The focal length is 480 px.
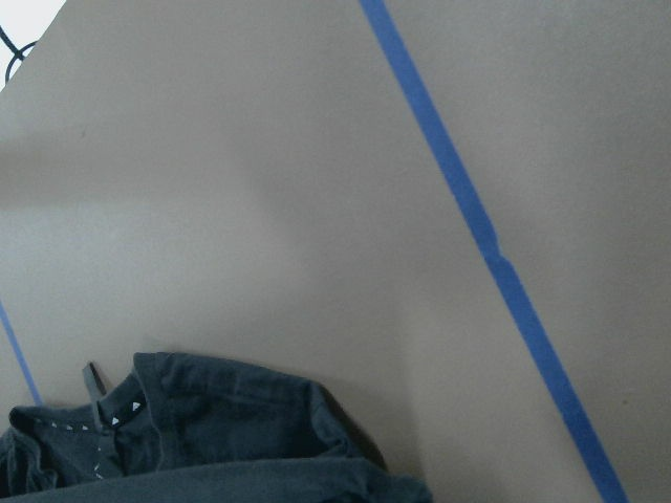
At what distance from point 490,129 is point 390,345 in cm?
11.3

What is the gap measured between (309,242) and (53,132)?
22.4 cm

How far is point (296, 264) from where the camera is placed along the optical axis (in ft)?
0.861

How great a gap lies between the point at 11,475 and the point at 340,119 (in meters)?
0.439

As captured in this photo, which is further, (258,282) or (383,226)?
(258,282)

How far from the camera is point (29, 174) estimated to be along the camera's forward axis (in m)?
0.368

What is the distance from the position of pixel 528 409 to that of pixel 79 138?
32.5 cm

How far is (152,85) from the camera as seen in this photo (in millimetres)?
296

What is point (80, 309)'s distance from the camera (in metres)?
0.360

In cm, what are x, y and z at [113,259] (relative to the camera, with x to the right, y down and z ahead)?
(-15.4, 0.6, 33.4)

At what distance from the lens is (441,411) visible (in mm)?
235

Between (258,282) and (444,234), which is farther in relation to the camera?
(258,282)

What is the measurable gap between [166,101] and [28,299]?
0.219 meters

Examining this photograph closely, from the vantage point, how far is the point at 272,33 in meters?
0.251

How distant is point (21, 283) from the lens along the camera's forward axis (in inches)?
15.46

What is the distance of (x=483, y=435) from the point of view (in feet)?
0.746

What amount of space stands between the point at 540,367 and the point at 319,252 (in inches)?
4.66

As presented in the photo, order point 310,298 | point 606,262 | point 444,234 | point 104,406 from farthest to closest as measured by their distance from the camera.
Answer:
point 104,406 → point 310,298 → point 444,234 → point 606,262

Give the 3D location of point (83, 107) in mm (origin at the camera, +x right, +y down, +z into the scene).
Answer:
(-172, -97, 328)

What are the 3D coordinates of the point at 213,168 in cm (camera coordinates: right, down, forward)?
(-7.2, -4.8, 28.2)

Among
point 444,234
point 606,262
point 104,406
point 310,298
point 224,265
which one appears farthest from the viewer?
point 104,406

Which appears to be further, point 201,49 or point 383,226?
point 201,49

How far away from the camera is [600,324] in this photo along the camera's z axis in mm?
198
